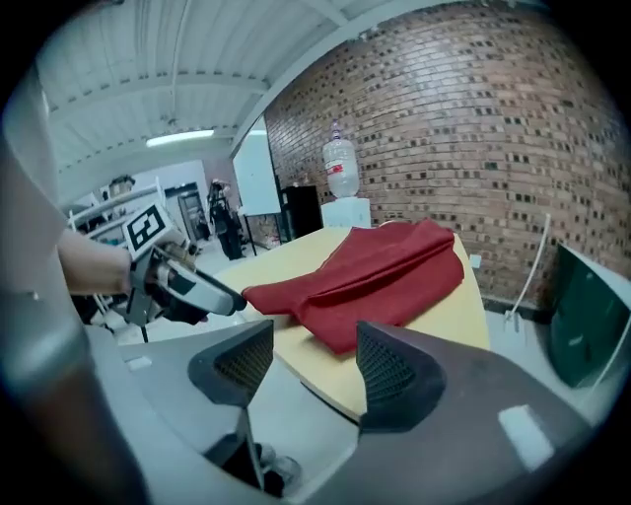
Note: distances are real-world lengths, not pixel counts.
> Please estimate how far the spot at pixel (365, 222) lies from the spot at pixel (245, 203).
1.62 m
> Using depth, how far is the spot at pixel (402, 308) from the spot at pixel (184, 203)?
4.88 m
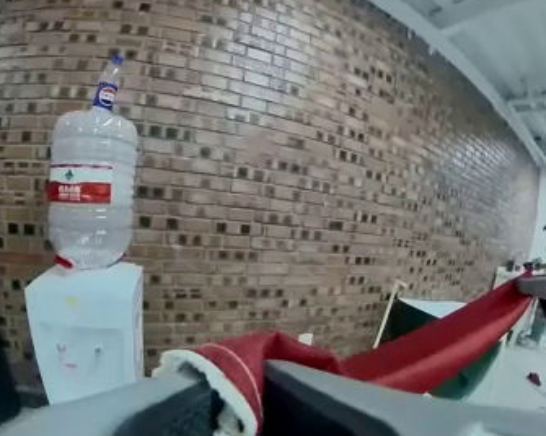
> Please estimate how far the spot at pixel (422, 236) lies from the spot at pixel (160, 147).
1.70 m
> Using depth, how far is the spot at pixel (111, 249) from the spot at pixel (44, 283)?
0.21 m
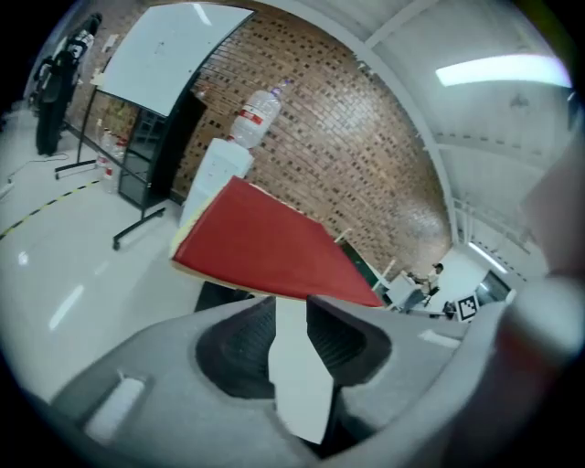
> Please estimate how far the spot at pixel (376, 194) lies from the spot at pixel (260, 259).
1.83 m
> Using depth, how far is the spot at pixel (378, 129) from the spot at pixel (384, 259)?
2.10 m
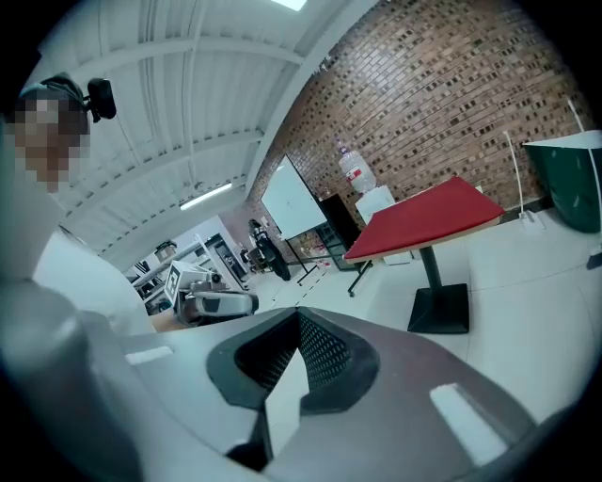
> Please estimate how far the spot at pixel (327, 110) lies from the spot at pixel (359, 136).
0.52 m
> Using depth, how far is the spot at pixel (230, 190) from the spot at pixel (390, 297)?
4.32 m
